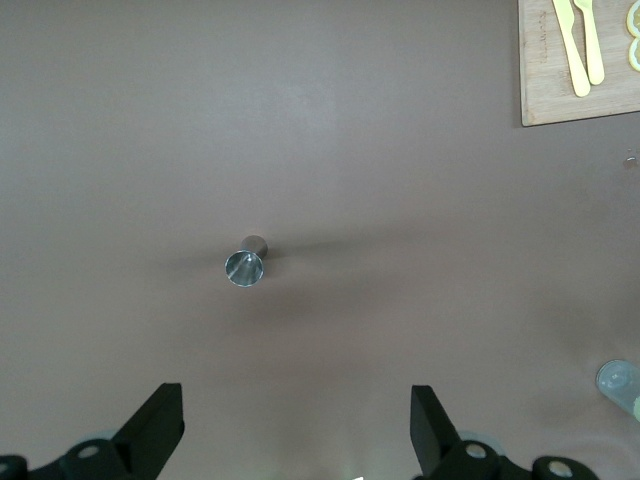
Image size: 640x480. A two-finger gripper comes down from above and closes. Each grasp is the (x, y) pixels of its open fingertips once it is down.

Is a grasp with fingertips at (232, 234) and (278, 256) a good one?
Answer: No

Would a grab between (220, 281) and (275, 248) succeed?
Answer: Yes

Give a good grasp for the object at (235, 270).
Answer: [[223, 253], [270, 274]]

